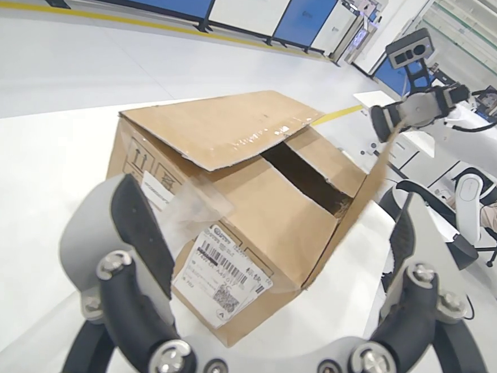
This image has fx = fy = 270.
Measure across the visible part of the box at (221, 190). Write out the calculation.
True span ≈ 23.9 cm
Opposite edges: (120, 114), (323, 267)
Apparent span = √((323 − 120)² + (267 − 114)²) = 254 px
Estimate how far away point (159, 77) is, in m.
1.920
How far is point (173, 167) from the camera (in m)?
0.244
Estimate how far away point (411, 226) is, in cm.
10.4
